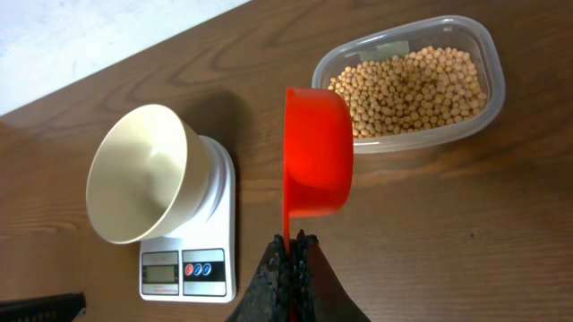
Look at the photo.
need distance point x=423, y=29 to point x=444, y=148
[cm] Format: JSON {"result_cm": 12}
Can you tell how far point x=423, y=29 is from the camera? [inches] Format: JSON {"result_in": 11}
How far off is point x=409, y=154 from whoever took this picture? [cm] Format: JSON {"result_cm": 31}
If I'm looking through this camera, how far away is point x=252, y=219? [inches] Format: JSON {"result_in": 15}
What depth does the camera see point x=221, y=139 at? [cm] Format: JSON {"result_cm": 43}
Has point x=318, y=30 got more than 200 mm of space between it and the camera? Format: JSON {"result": true}
